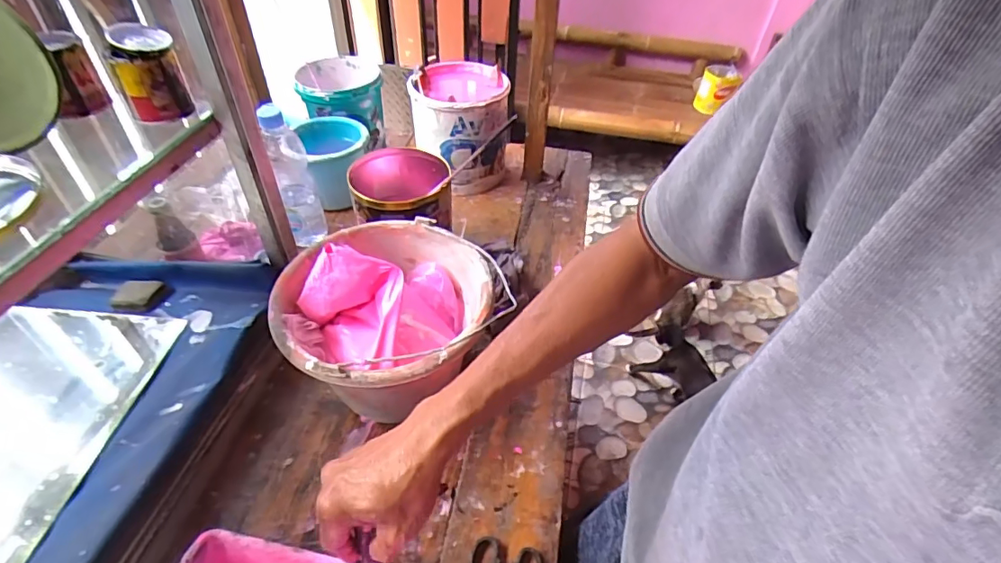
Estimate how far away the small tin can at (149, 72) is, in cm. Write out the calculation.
Edges: (132, 22), (163, 121)
Physical size ~ 10.1 cm
Apparent size = sqrt((163 - 132)**2 + (121 - 22)**2) = 104 px
Focal length ~ 510 px
Depth = focal length * physical size / apparent size = 510 * 10.1 / 104 = 49.5 cm
